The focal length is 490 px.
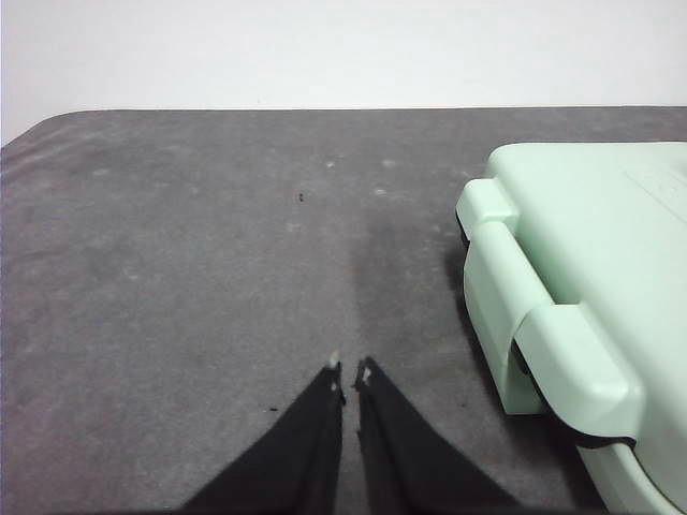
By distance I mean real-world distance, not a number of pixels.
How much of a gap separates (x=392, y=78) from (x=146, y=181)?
36.7cm

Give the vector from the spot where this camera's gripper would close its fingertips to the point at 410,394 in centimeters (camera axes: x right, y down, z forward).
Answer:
(3.1, 4.4, 14.0)

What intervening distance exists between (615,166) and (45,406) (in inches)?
13.75

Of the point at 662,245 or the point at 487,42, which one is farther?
the point at 487,42

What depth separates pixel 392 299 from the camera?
331mm

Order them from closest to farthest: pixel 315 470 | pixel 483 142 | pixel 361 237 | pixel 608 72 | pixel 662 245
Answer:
pixel 315 470, pixel 662 245, pixel 361 237, pixel 483 142, pixel 608 72

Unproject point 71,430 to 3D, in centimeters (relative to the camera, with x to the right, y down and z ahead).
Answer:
(-13.9, 8.6, 24.3)

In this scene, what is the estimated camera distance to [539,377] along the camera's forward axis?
189 mm

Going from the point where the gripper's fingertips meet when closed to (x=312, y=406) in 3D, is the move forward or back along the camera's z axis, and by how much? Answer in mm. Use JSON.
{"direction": "back", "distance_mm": 28}

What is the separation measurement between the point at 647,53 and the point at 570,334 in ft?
2.195

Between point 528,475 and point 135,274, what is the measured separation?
0.284 m

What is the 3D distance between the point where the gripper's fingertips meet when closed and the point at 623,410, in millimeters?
102

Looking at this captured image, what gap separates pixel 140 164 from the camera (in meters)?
0.520

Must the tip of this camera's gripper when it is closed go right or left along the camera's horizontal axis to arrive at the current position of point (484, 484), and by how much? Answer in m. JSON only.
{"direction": "right", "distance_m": 0.018}

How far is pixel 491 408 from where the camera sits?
0.840ft

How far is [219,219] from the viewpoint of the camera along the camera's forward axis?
0.423 metres

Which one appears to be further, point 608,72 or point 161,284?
point 608,72

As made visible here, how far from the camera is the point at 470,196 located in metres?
0.294

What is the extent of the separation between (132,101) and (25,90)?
0.455ft

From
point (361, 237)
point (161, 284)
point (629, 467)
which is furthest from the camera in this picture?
point (361, 237)

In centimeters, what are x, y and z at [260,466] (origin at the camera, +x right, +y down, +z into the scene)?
(-1.4, 3.2, 7.6)

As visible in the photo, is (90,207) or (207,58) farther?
(207,58)

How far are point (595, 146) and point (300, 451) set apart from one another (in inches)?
12.58

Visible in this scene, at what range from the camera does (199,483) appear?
0.725ft

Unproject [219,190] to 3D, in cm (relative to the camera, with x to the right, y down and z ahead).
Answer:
(-12.7, -6.5, 47.0)

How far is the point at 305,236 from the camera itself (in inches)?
15.72

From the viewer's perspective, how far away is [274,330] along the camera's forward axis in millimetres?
304
